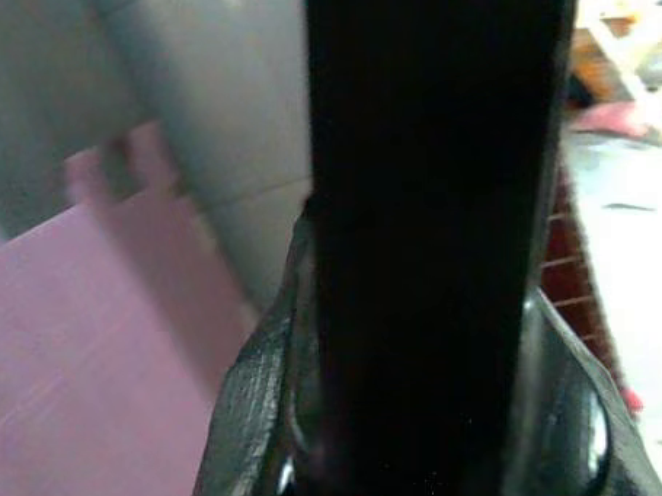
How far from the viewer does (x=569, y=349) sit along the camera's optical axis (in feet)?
0.219

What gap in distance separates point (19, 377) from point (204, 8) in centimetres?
39.6

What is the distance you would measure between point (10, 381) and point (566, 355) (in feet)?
1.156

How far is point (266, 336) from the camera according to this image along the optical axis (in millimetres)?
71

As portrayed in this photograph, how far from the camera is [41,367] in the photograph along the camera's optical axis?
1.201 ft

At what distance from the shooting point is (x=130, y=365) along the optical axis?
1.408 feet

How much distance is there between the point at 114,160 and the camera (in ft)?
1.581

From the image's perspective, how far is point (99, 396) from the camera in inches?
15.68

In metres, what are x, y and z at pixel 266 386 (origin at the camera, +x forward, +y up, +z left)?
(0.065, -0.015, 0.007)

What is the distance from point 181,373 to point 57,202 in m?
0.157

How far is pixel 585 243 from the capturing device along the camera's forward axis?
0.573m

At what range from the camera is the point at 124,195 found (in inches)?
18.87

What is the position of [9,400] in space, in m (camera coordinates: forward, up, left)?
(0.342, -0.083, 0.177)

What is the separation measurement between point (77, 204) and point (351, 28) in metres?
0.424
